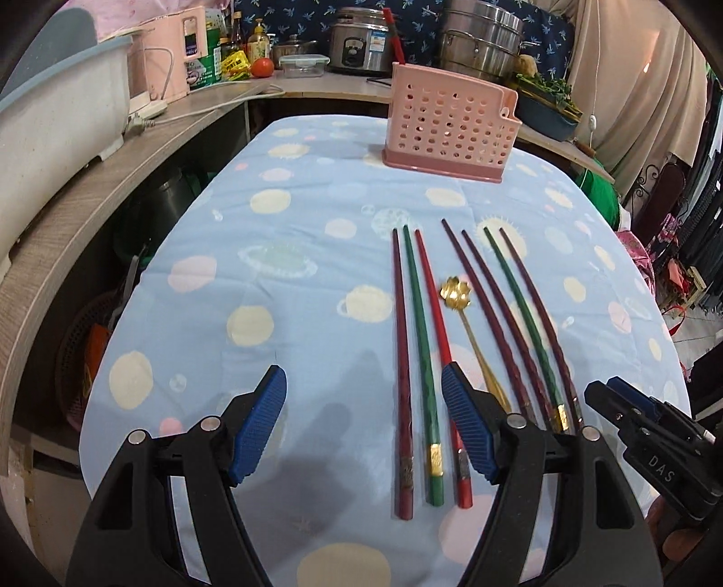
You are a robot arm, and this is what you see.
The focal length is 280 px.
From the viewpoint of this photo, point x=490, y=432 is 6.9 cm away.
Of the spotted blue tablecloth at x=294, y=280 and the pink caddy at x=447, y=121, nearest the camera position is the spotted blue tablecloth.
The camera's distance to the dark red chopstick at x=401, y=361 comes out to 18.2 cm.
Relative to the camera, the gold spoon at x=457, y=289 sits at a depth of 21.6 cm.
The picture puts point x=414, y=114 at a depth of 29.3 cm.
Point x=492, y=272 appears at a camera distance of 24.3 cm.
